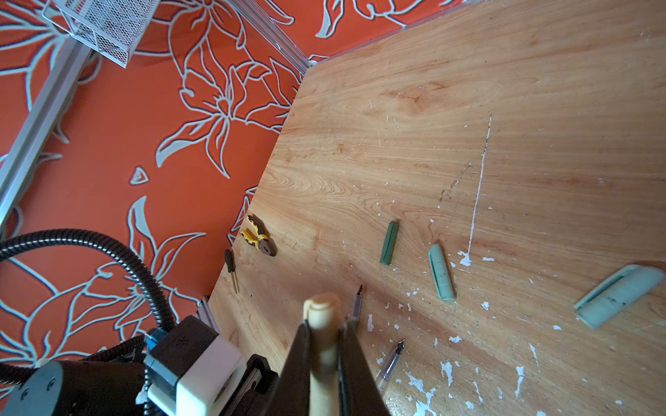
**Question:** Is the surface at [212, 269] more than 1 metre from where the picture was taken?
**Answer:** no

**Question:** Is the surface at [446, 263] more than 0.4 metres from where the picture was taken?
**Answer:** no

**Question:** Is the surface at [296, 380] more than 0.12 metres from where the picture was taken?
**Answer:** no

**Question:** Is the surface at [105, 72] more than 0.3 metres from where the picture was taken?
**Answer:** yes

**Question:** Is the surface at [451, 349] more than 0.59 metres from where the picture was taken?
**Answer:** no

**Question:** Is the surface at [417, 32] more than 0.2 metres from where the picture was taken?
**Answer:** yes

